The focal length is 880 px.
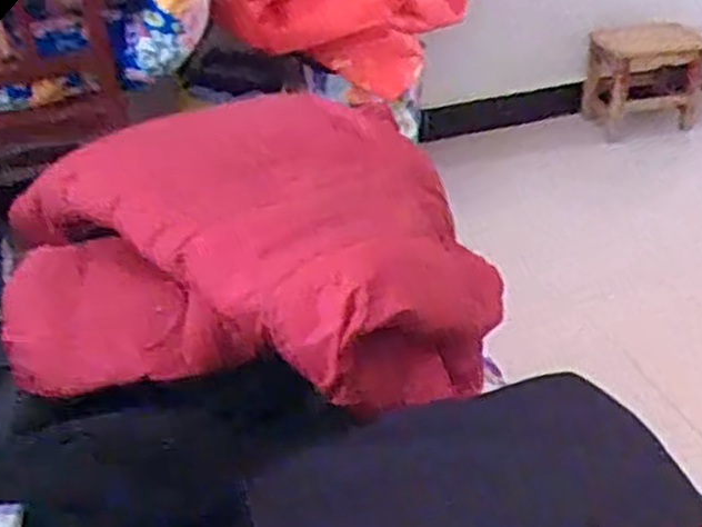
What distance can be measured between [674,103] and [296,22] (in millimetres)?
1237

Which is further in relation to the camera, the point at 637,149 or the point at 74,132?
the point at 637,149

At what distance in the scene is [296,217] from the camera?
2.497ft

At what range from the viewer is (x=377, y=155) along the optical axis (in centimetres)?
92.0

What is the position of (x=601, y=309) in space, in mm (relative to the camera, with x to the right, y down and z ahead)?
(672, 124, 2342)

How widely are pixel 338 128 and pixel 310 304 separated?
0.256 metres

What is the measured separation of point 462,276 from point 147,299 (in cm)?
29.1

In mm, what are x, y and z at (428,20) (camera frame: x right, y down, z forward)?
(169, -532, 1926)

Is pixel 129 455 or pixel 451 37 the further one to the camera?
pixel 451 37

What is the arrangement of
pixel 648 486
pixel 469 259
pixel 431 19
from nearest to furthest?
1. pixel 648 486
2. pixel 469 259
3. pixel 431 19

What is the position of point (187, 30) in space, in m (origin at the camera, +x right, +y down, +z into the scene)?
(-0.269, -0.382, 1.456)

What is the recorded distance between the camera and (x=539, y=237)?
7.177ft

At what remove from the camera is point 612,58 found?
7.520 ft

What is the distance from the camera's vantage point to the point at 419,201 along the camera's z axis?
0.892 metres

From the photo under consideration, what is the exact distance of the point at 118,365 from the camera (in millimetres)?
777

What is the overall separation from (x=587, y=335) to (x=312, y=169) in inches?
60.41

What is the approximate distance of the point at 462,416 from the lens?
659 millimetres

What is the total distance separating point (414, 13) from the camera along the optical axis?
184.6 cm

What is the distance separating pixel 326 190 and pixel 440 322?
168mm

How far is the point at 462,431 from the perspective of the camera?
638 mm

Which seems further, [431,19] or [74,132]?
[431,19]

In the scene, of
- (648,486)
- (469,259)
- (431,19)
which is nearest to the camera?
(648,486)

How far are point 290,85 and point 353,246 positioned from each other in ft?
4.081
